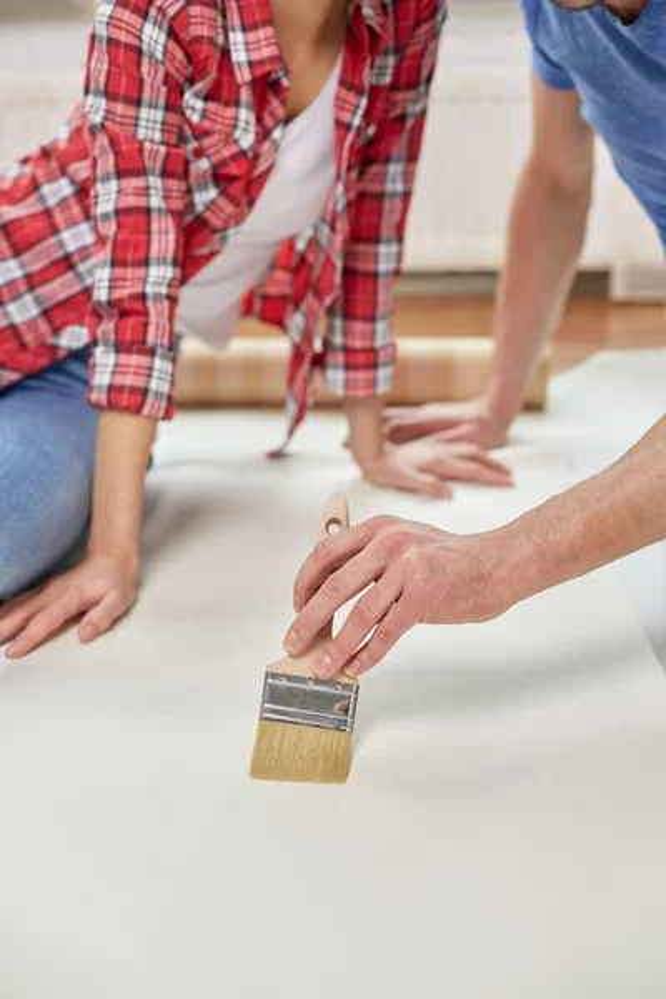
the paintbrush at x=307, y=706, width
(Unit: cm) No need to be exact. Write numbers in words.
Six centimetres

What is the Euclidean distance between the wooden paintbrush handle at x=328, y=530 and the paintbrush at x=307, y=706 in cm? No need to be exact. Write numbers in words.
Thirteen centimetres

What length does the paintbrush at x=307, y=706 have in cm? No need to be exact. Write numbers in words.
Twenty-one centimetres

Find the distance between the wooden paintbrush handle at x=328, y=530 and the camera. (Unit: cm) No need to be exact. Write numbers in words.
One hundred thirty-nine centimetres

